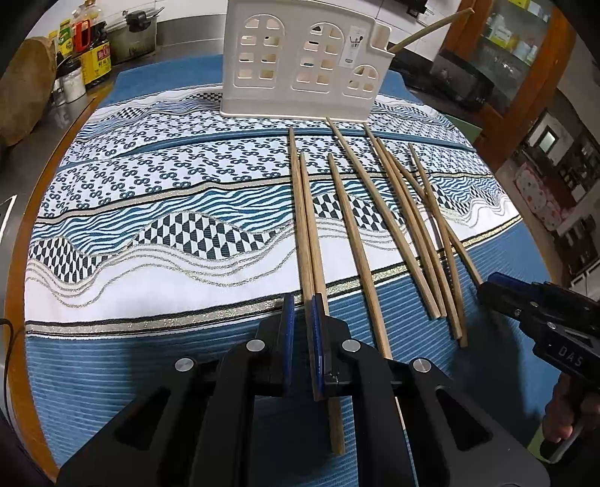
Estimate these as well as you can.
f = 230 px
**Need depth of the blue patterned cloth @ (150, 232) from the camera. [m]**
Roughly 0.138 m

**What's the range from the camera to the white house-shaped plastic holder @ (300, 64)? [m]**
Roughly 0.184 m

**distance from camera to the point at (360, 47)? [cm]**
Roughly 17.4 cm

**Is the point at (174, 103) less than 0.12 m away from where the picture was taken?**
No

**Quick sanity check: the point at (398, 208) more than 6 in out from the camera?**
Yes

